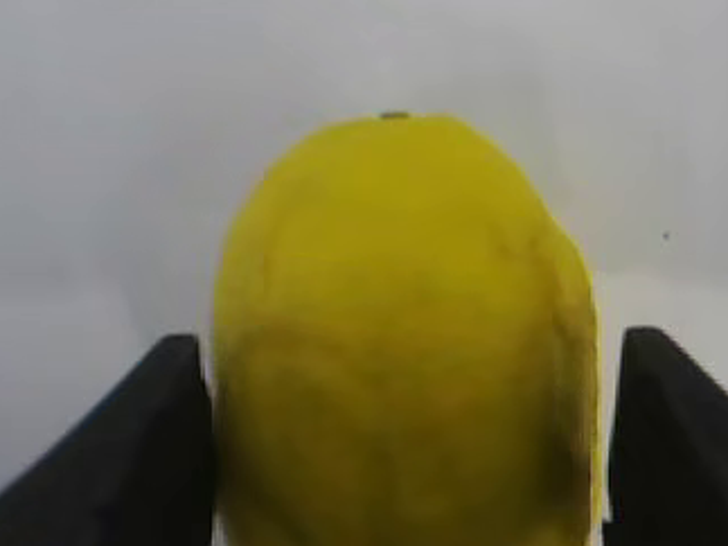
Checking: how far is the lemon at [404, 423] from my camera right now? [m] 0.109 m
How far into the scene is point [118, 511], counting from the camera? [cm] 8.9 cm
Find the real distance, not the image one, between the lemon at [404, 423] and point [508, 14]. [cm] 6.9 cm
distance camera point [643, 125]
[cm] 14.9 cm
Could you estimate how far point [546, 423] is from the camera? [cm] 11.3 cm
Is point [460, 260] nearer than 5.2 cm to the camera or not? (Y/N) N
